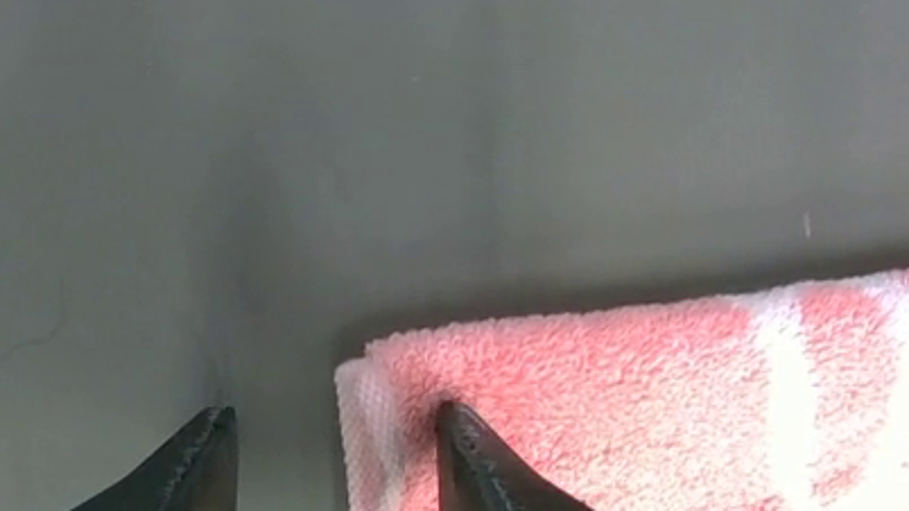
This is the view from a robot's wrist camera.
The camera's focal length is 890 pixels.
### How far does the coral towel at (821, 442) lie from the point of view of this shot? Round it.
~16 cm

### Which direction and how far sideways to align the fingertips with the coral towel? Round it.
right by 9 cm

